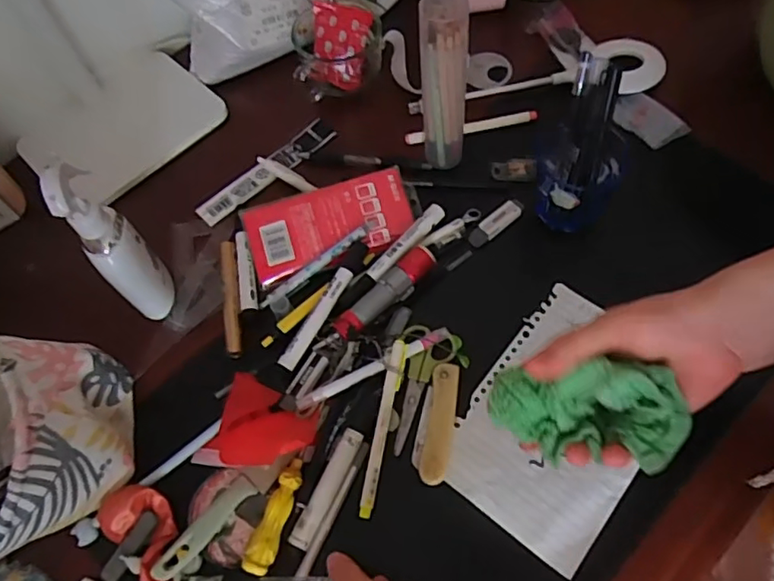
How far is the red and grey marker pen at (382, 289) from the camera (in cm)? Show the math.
Edge pixels: (340, 335), (431, 251)
Physical size across the line of sight ≈ 11.5 cm
Apparent size = sqrt((431 - 340)^2 + (335 - 251)^2) = 124 px
Focal length ≈ 580 px
Depth = focal length * physical size / apparent size = 580 * 11.5 / 124 = 53.8 cm
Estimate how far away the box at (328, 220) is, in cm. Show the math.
Edge pixels: (250, 250), (410, 204)
Physical size across the line of sight ≈ 16.6 cm
Apparent size = sqrt((410 - 250)^2 + (250 - 204)^2) = 166 px
Depth = focal length * physical size / apparent size = 580 * 16.6 / 166 = 58.0 cm
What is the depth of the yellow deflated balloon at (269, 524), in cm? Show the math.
Edge pixels: (298, 458), (252, 574)
Physical size across the line of sight ≈ 9.8 cm
Apparent size = sqrt((298 - 252)^2 + (574 - 458)^2) = 125 px
Depth = focal length * physical size / apparent size = 580 * 9.8 / 125 = 45.5 cm
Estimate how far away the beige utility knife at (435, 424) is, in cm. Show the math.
Edge pixels: (443, 363), (430, 486)
Physical size across the line of sight ≈ 10.4 cm
Apparent size = sqrt((443 - 430)^2 + (486 - 363)^2) = 124 px
Depth = focal length * physical size / apparent size = 580 * 10.4 / 124 = 48.6 cm
